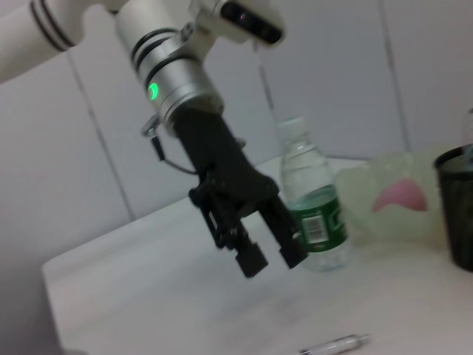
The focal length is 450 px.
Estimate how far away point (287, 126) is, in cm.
48.4
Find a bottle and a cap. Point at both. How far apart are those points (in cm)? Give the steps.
Bottle: at (309, 190), depth ~ 48.9 cm
Cap: at (293, 129), depth ~ 48.1 cm
Gap in the image plane ~ 6.9 cm
Depth gap = 48.9 - 48.1 = 0.8 cm
Distance = sqrt(gap in the image plane**2 + depth gap**2) = sqrt(6.9**2 + 0.8**2) = 6.9 cm
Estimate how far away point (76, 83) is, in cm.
91.2
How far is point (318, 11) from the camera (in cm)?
84.4
